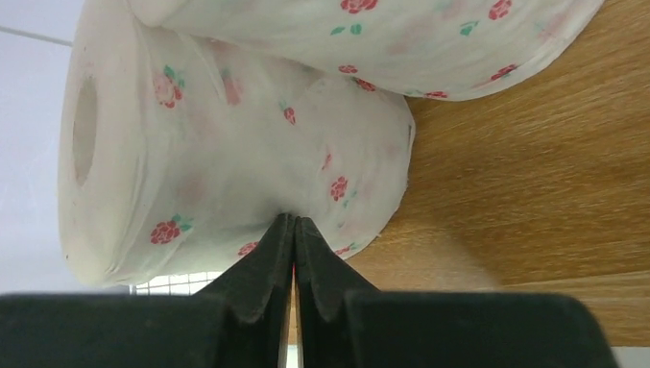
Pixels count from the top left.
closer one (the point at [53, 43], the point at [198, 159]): the point at [198, 159]
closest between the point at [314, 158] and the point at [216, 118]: the point at [216, 118]
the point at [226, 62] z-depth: 110mm
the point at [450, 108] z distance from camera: 160mm
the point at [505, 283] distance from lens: 146mm
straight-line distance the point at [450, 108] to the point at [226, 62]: 90mm
